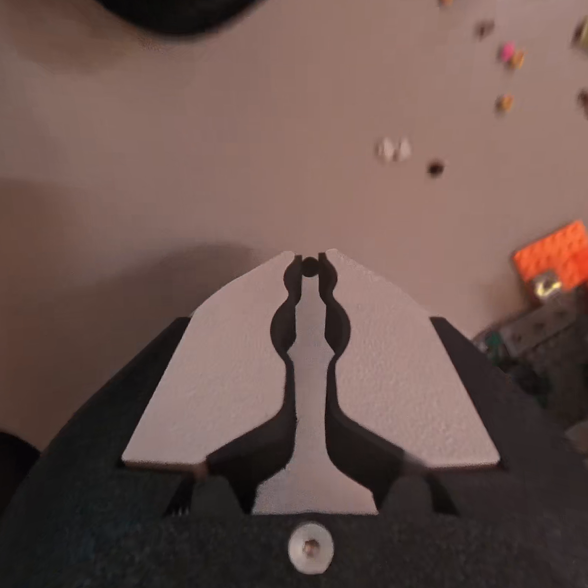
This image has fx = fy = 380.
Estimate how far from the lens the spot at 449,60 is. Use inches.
8.7
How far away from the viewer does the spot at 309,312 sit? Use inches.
7.9
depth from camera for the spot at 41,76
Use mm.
194
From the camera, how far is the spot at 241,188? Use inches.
7.9
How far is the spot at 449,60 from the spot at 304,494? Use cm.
25.7
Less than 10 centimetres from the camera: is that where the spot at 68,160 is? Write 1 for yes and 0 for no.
0
